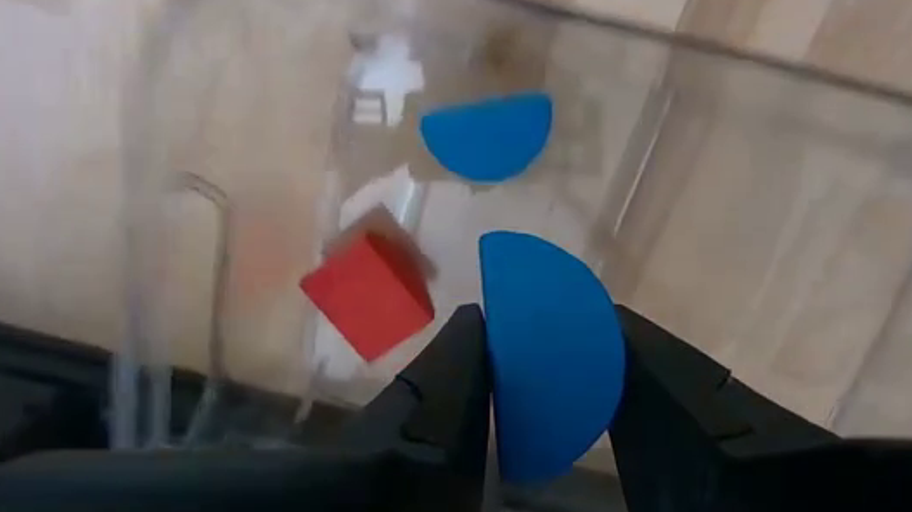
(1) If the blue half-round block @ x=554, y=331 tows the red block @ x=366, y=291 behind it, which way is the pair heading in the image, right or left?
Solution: right
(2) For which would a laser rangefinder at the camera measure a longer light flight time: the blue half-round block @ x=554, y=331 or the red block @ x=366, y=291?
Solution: the red block
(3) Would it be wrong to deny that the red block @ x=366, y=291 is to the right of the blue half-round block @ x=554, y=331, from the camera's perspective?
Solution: no
